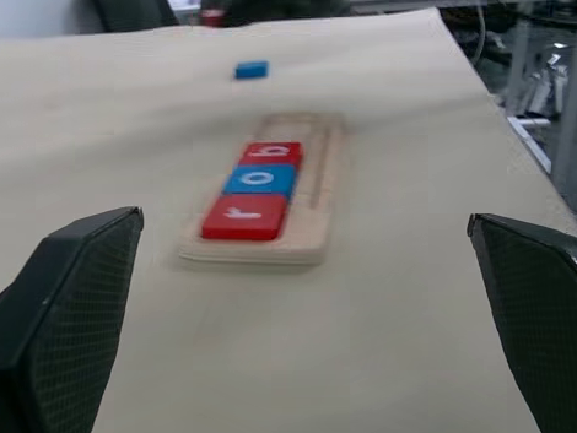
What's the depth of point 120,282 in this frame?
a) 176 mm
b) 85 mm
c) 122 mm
b)
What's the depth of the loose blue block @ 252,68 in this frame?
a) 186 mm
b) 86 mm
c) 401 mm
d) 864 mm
c)
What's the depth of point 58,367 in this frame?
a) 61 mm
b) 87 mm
a)
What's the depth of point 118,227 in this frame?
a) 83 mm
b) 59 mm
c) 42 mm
a)
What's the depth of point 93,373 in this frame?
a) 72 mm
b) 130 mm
a)
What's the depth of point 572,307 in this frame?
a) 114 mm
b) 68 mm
b)
